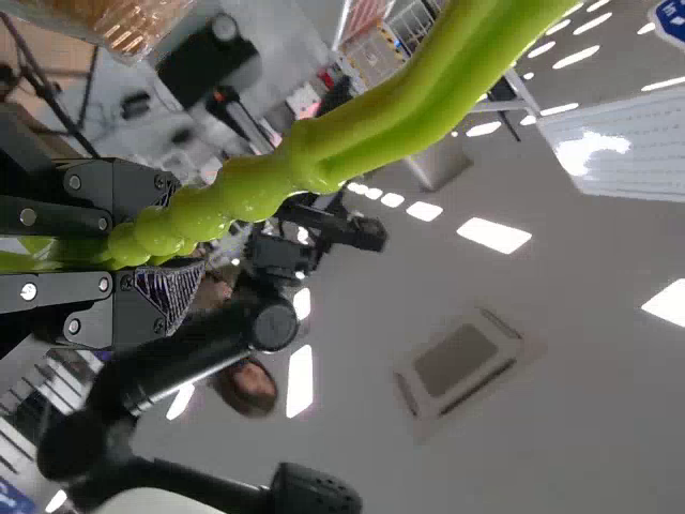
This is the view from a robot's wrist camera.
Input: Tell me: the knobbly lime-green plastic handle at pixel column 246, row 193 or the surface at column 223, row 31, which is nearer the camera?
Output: the knobbly lime-green plastic handle at pixel column 246, row 193
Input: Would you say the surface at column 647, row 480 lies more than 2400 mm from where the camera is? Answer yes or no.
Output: no
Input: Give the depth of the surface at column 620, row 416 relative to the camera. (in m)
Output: about 1.85 m
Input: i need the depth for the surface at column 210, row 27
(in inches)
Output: about 103 in
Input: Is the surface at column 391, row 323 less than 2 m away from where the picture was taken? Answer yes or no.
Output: no
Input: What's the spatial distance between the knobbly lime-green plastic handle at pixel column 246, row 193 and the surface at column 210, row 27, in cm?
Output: about 298 cm
